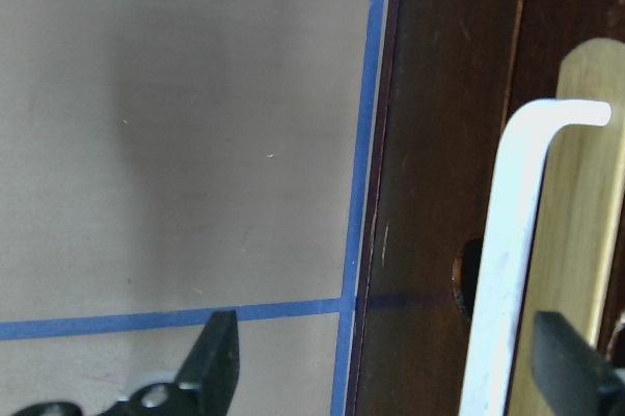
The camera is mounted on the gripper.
### does the gripper need to shift left to line up with the brass plate seen at (x=602, y=229)
Answer yes or no.
No.

### Does reaching the white bail handle seen at (x=520, y=229) mean moving the hand left or right?
Right.

